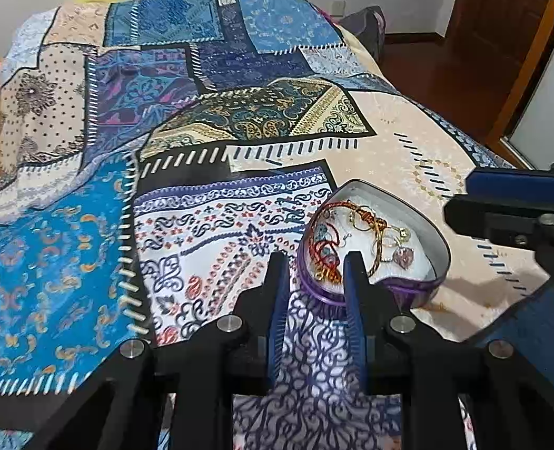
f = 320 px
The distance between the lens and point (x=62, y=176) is 382 millimeters.
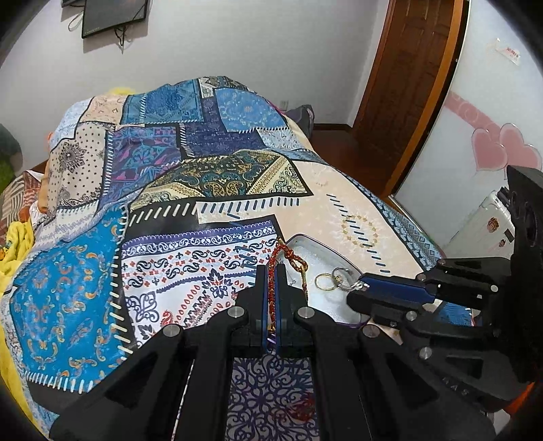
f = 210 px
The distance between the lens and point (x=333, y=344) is 60 millimeters.
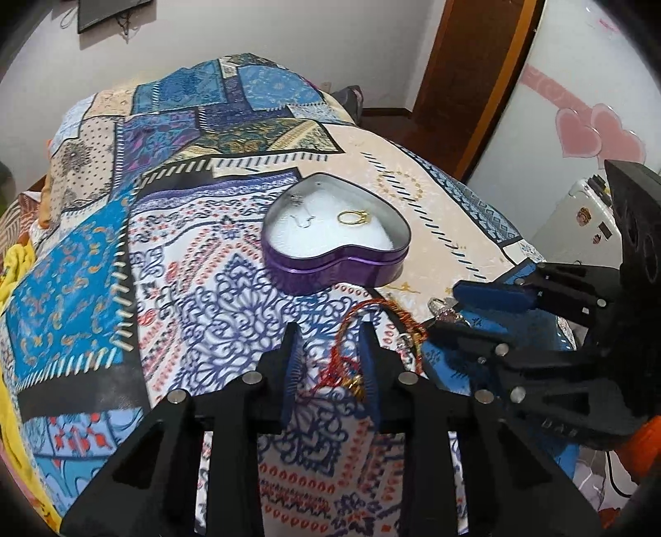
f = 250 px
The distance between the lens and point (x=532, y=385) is 76 millimeters.
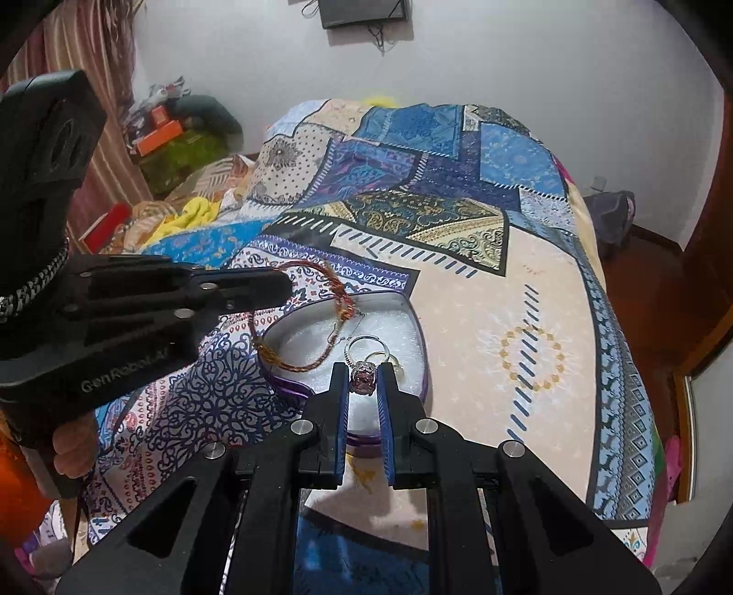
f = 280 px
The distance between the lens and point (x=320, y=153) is 562 millimeters.
